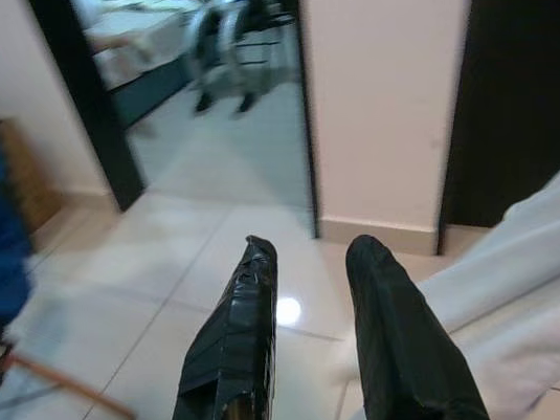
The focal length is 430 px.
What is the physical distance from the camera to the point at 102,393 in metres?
0.903

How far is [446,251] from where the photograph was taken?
1.126m

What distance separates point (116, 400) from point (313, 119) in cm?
75.7

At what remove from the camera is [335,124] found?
99.8 cm

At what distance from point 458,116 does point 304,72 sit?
1.128 feet

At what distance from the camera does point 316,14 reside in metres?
0.874

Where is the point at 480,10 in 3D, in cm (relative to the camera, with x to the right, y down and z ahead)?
(38.4, -38.1, 82.8)

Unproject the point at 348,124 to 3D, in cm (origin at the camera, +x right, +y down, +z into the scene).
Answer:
(15.6, -19.7, 99.0)

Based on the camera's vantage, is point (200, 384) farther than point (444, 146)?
No

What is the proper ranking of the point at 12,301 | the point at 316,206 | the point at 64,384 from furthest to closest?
the point at 316,206 → the point at 64,384 → the point at 12,301

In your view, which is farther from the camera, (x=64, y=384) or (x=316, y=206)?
(x=316, y=206)

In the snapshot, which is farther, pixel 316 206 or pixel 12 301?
pixel 316 206

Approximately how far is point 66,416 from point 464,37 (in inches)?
43.73

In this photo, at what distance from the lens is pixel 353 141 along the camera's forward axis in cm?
101.3

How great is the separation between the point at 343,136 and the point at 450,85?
250 mm

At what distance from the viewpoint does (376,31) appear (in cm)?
86.5

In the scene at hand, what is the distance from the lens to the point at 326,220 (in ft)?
3.826

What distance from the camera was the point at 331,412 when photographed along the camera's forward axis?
83.6 centimetres

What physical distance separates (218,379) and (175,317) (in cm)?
103.9

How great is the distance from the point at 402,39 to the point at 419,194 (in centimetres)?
36.7

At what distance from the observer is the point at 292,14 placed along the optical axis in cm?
89.1

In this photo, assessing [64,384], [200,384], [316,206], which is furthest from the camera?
[316,206]

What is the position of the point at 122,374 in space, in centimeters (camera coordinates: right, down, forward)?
(-34.9, 36.5, 93.2)
